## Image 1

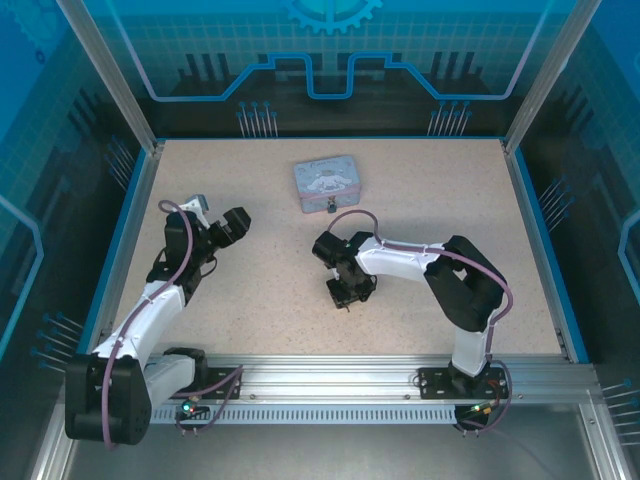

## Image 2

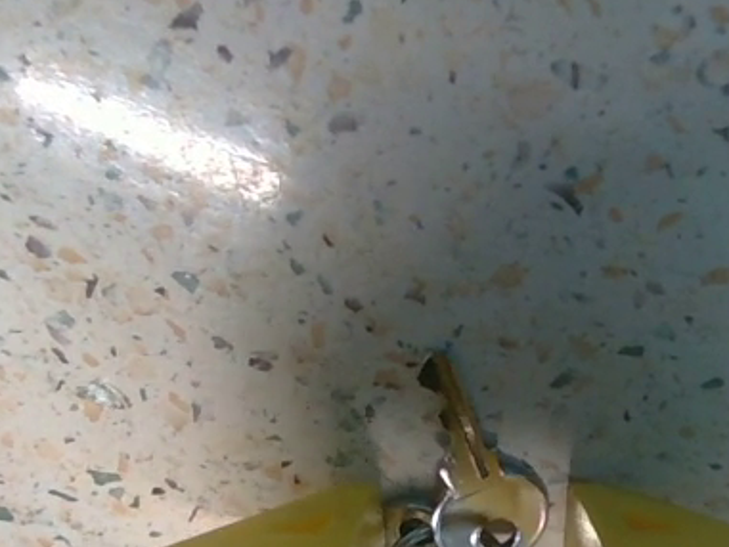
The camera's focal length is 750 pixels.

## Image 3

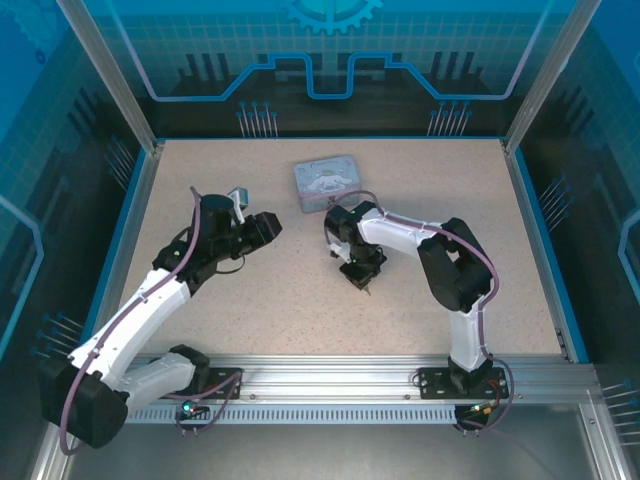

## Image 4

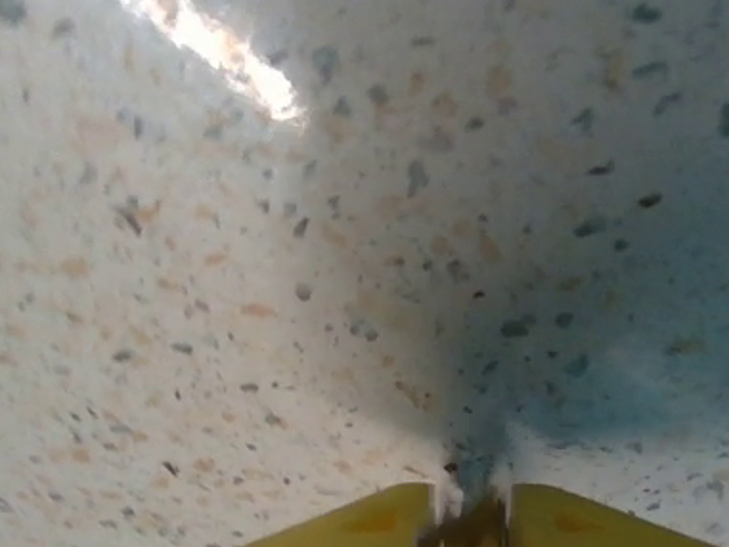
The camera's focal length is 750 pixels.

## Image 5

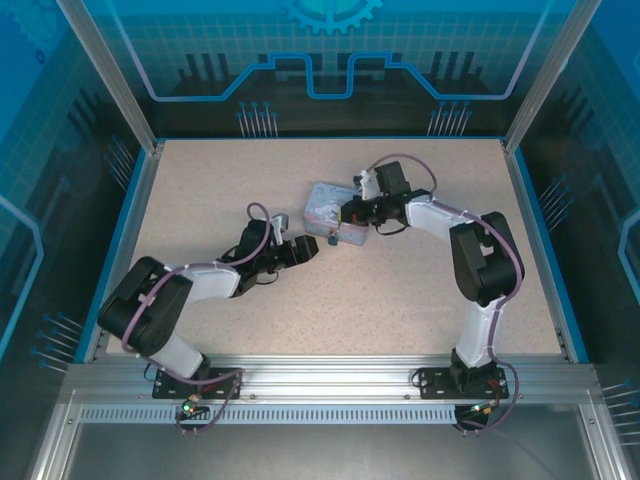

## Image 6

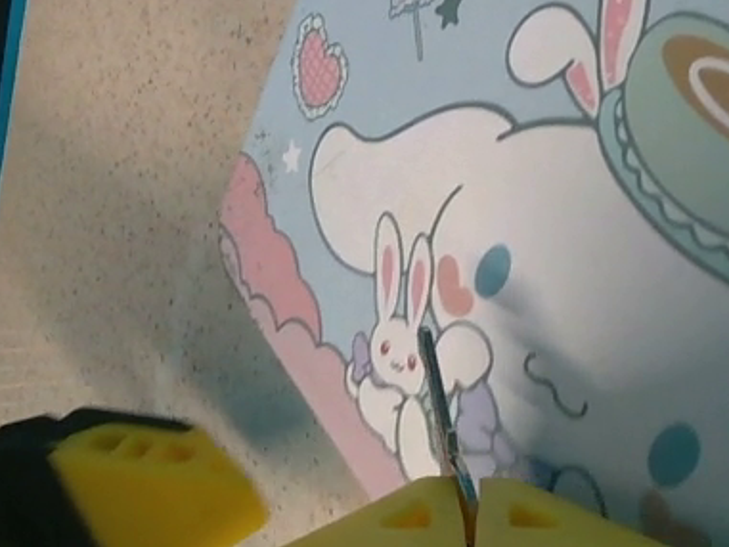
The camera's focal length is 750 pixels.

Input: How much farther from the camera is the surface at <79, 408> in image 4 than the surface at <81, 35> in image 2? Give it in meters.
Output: 0.035 m
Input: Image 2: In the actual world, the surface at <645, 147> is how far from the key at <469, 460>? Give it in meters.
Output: 0.041 m
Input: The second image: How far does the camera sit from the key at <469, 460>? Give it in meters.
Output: 0.086 m
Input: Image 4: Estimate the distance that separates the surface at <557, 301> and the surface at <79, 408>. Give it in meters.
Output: 0.066 m
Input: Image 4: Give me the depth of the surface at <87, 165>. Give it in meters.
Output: 0.083 m
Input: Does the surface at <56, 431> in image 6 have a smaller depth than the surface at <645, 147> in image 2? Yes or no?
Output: no
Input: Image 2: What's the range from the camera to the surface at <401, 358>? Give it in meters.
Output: 0.084 m
